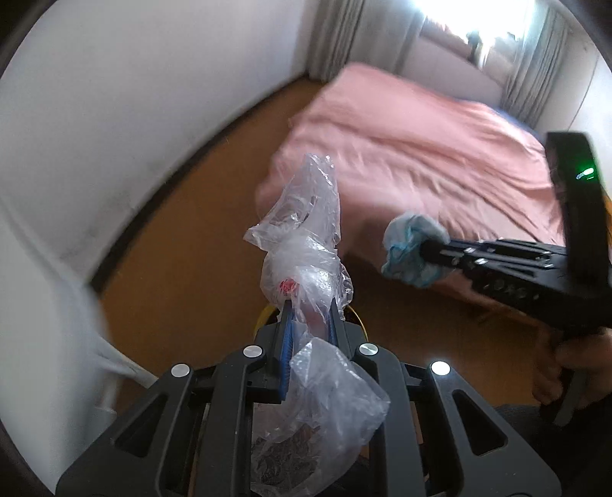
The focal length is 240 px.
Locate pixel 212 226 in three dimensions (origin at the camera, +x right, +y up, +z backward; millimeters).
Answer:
(-367, 85, -873)

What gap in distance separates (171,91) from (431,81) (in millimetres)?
2419

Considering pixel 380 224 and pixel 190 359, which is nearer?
pixel 380 224

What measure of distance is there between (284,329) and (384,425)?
0.060m

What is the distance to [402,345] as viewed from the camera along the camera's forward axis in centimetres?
72.1

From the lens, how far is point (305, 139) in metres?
0.573

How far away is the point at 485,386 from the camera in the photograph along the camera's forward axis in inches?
25.64

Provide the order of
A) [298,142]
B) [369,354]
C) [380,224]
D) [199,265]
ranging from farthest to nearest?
[199,265] → [298,142] → [380,224] → [369,354]

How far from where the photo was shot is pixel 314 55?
75.27 inches

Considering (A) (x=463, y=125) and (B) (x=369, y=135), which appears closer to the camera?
(B) (x=369, y=135)

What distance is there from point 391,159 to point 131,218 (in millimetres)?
934

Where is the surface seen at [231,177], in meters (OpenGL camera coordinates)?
(-0.353, 0.340, -1.053)

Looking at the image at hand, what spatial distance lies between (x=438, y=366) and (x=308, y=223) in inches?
4.77

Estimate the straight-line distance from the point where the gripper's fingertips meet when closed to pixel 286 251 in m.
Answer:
0.040

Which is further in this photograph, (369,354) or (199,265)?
(199,265)

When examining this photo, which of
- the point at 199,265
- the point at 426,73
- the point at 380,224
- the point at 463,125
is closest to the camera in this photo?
the point at 380,224

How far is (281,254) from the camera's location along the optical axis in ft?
0.490

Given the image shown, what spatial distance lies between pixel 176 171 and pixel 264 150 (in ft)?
1.699

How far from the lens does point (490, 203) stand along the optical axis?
65.4cm

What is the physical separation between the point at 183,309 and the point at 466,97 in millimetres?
2960

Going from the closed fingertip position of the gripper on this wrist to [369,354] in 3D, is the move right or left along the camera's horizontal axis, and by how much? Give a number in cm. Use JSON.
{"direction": "right", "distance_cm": 2.4}

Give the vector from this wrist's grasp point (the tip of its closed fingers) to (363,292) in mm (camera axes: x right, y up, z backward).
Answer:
(210, -123, -685)

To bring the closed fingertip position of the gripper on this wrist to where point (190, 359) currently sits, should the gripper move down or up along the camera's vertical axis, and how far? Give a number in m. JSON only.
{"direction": "down", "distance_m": 0.299}

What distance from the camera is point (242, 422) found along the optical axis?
5.2 centimetres

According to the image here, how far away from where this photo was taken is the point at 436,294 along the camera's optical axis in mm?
857

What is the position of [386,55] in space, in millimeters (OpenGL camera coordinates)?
(826, 1977, -1697)

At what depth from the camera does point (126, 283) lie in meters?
0.666
